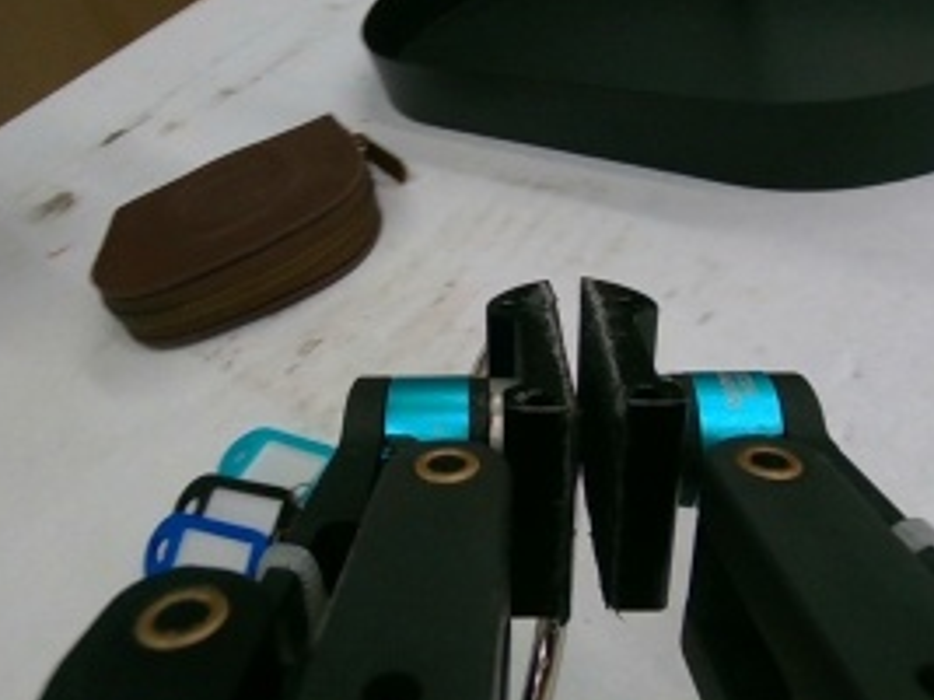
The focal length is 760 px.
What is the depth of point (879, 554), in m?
0.063
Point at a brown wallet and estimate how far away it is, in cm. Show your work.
Pixel: (232, 239)
Edge pixels: (108, 302), (397, 162)
Size in the image = √((397 − 108)² + (302 − 162)²) = 321 px
Real size ≈ 12.1 cm
Distance from the camera = focal length × real size / size in the image = 760 × 12.1 / 321 = 28.6 cm
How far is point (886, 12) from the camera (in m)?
0.284
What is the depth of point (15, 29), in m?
1.565
